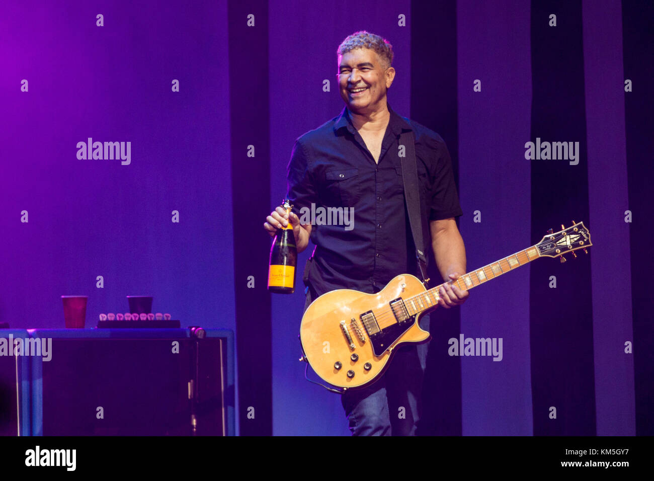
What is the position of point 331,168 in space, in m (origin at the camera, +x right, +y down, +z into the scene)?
(0.02, -0.34, 3.24)

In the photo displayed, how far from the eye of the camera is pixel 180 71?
4.21m

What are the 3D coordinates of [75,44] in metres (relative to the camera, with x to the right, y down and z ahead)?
(-1.55, -1.21, 4.24)

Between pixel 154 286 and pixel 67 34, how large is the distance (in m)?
1.65

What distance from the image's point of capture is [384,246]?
125 inches

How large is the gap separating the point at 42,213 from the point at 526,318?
3008 millimetres

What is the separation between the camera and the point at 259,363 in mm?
4113

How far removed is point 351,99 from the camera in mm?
3229

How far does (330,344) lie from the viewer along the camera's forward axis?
306cm

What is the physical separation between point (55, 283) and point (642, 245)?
353cm

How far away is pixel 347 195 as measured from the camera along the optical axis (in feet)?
10.5

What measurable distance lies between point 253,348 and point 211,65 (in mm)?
1736

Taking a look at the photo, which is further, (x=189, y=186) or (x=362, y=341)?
(x=189, y=186)

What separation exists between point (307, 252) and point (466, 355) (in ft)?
3.73

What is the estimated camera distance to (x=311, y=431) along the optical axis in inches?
161

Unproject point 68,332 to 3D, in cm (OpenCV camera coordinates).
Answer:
(-122, 44, 325)

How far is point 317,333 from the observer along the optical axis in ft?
10.1

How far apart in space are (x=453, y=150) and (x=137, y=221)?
77.3 inches

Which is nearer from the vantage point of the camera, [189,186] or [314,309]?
[314,309]

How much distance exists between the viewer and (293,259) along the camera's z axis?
3121 millimetres
